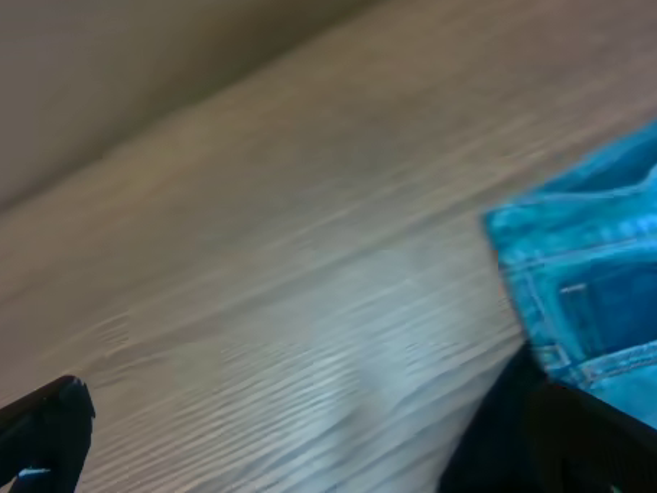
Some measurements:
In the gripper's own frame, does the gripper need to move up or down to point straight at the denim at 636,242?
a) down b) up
a)
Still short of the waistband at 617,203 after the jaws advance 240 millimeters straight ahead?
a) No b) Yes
a)
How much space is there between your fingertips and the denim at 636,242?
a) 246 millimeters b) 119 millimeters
a)
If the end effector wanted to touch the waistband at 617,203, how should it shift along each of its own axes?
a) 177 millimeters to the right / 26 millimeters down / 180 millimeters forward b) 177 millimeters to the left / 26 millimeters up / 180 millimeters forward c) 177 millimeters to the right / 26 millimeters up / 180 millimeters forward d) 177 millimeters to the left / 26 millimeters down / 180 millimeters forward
a)
